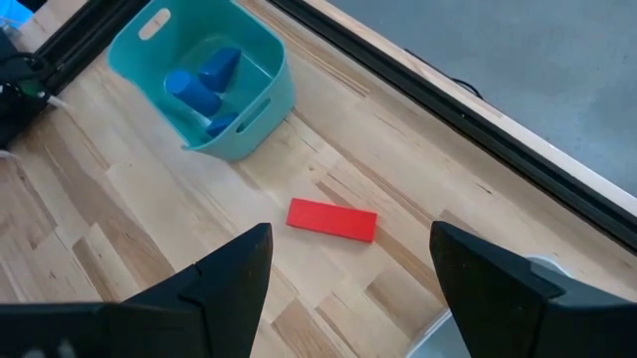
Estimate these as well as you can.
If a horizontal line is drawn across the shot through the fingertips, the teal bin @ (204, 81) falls above it.
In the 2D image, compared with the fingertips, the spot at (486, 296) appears lower.
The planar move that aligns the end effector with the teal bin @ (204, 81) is 0.163 m left and 0.030 m up.
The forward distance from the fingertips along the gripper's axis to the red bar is 0.195 m.
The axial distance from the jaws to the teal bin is 0.326 m.
